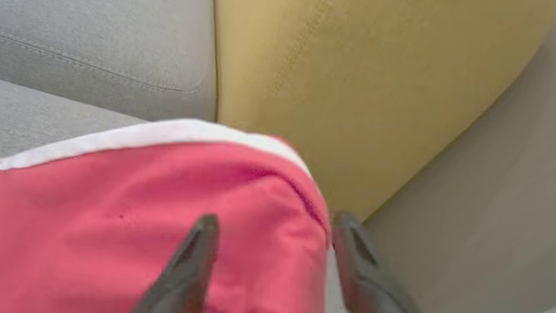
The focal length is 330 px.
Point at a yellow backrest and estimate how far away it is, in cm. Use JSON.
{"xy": [363, 33], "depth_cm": 34.0}
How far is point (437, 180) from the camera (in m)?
0.51
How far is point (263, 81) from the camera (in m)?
0.41
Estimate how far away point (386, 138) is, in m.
0.44
